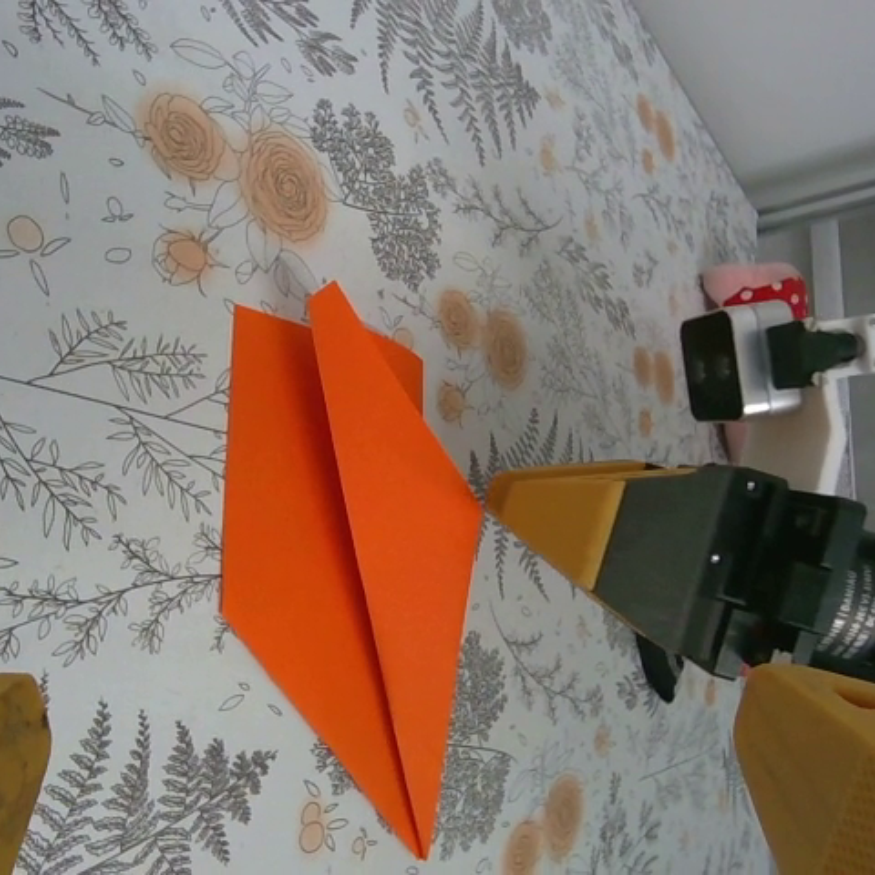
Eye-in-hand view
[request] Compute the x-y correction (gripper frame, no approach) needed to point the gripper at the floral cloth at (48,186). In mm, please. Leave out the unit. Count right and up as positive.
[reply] -91, 51
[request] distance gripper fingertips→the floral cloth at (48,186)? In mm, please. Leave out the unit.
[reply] 167
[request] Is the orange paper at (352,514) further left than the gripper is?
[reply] yes
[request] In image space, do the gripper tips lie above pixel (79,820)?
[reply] yes
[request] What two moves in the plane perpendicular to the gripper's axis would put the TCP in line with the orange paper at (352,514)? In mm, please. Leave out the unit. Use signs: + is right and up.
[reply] -11, -58
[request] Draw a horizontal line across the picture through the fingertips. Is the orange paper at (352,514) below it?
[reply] no
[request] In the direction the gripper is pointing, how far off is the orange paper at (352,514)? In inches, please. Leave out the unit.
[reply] 5.6
